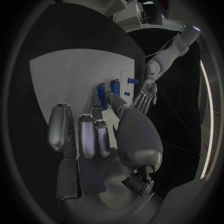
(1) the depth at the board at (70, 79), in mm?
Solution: around 96 millimetres
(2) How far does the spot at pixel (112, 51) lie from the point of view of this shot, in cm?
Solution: around 16.1 centimetres
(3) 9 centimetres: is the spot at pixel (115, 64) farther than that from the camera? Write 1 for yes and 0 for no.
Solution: 1
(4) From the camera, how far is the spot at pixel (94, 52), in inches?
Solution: around 4.7 inches
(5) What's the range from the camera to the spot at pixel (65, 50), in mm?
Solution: around 74 millimetres
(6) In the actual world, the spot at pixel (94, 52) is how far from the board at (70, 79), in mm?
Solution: around 77 millimetres
